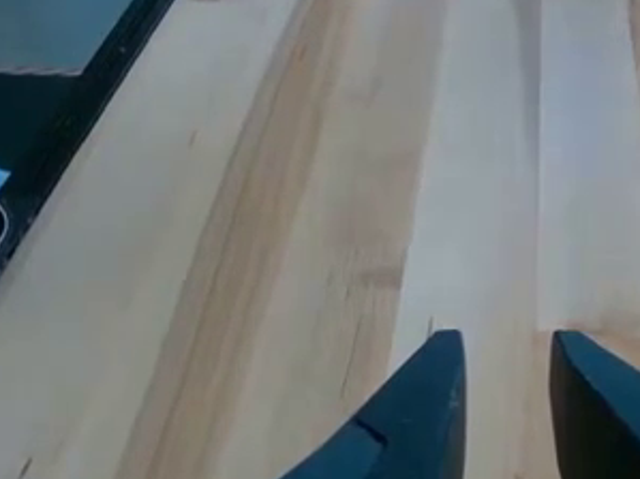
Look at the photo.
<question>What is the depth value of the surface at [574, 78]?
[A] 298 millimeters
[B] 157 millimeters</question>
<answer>[A]</answer>
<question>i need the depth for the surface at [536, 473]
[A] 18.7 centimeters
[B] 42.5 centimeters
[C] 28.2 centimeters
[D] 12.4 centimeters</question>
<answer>[A]</answer>
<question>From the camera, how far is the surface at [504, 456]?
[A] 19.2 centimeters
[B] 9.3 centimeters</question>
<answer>[A]</answer>
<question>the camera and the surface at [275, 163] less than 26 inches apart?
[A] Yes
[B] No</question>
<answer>[A]</answer>
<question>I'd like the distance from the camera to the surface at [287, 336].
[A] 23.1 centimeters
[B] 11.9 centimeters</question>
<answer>[A]</answer>
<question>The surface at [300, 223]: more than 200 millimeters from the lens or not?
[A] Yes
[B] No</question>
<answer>[A]</answer>
